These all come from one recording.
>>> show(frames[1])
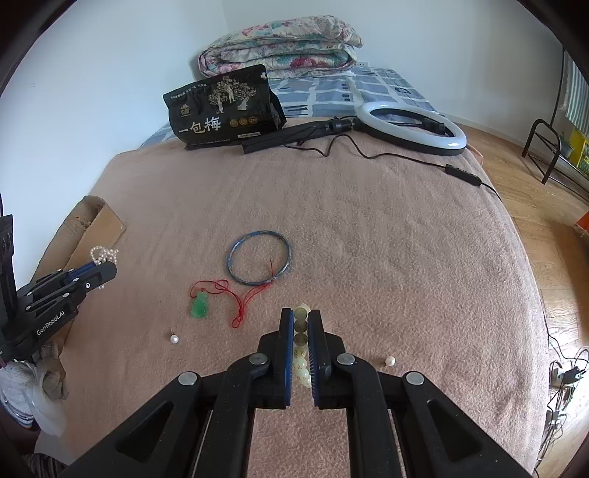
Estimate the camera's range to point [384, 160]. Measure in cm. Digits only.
32.2
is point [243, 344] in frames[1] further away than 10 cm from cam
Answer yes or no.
yes
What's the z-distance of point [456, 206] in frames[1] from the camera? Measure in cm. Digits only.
25.1
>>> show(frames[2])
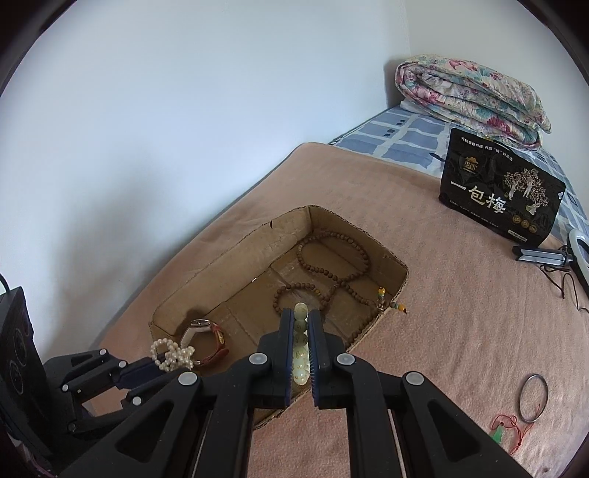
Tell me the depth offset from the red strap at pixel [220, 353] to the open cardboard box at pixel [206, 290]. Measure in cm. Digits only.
3.8
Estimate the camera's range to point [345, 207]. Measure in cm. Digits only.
37.7
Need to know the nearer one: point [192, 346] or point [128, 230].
point [192, 346]
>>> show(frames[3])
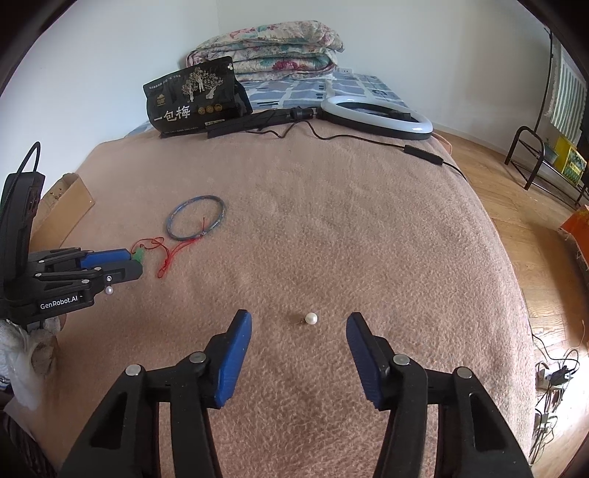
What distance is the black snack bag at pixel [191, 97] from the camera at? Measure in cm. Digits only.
33.9
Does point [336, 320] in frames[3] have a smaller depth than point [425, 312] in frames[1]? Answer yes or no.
yes
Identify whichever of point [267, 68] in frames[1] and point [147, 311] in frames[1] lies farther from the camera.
point [267, 68] in frames[1]
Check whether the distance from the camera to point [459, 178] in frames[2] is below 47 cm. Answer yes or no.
yes
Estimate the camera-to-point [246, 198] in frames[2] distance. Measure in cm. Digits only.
43.5
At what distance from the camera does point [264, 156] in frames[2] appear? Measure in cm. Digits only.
46.1
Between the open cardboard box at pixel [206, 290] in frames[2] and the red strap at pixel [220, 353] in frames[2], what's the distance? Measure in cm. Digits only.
8.1
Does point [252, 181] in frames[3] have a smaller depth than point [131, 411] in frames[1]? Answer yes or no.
no
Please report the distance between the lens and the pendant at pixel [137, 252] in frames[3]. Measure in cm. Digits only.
20.1
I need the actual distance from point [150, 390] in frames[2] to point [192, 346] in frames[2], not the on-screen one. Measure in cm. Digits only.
14.4
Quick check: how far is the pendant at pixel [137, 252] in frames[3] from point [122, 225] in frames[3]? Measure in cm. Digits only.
8.0
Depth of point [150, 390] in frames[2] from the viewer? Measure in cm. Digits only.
10.7
